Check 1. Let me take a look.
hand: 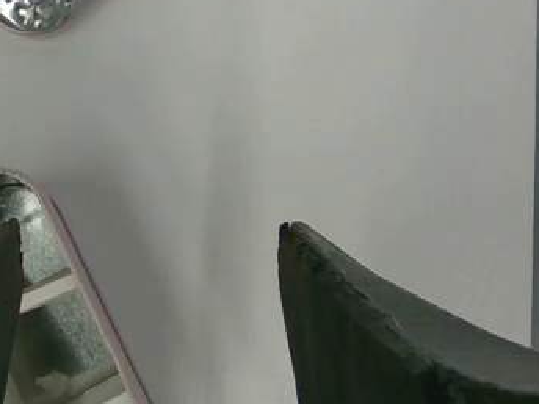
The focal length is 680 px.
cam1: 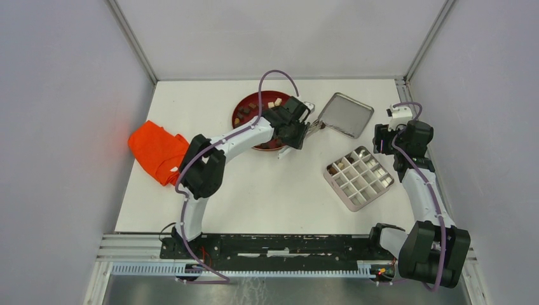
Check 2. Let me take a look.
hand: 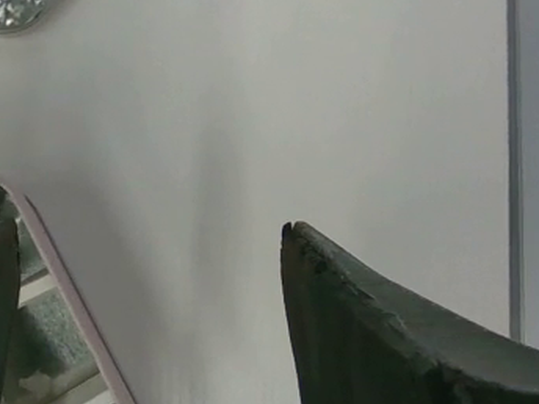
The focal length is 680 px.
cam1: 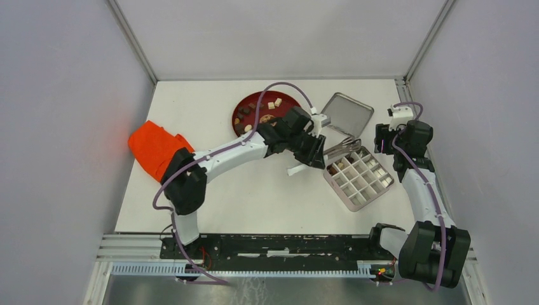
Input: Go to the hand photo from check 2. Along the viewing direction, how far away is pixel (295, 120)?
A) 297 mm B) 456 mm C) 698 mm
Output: A)
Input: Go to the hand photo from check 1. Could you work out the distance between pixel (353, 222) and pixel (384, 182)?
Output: 23 mm.
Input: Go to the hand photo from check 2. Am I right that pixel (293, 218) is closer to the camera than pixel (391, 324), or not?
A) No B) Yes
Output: A)
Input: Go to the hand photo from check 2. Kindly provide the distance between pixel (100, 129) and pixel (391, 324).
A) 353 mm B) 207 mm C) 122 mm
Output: B)
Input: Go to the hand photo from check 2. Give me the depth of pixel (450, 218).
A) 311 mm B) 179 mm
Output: A)
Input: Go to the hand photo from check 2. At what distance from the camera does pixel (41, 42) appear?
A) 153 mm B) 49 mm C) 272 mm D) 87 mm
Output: C)
